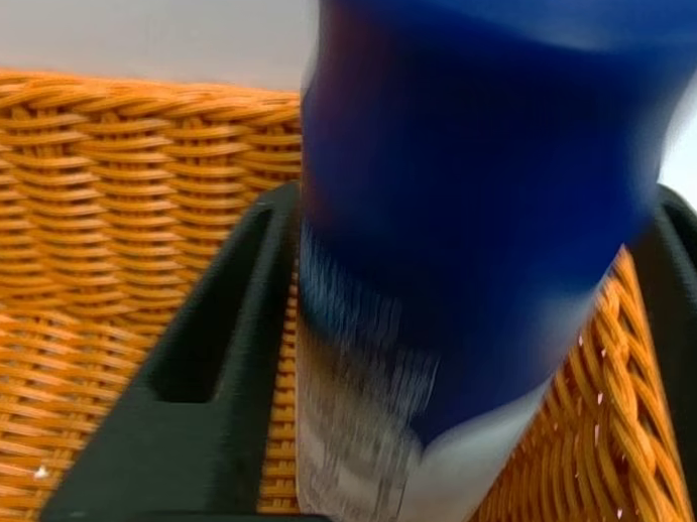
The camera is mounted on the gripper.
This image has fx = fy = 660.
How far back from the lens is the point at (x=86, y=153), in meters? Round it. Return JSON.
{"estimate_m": 0.20}
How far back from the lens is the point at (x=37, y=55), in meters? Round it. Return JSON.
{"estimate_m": 0.20}
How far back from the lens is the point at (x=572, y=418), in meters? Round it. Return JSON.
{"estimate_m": 0.15}
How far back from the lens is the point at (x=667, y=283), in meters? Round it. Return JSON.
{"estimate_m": 0.10}
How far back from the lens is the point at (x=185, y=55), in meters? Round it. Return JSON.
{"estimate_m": 0.19}
